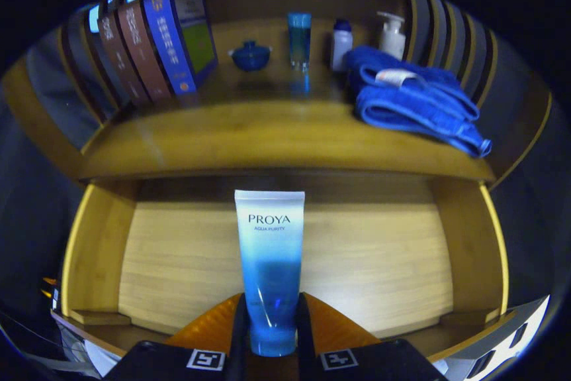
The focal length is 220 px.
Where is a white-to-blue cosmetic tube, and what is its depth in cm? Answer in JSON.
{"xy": [270, 256], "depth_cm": 12.8}
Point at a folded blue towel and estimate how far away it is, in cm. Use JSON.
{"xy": [415, 101], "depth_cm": 16.0}
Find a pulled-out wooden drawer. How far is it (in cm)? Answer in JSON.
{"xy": [176, 263], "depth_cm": 27.3}
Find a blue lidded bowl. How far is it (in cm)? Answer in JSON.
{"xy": [251, 55], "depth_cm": 25.7}
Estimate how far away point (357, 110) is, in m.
0.20
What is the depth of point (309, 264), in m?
0.26
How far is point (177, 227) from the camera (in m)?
0.30
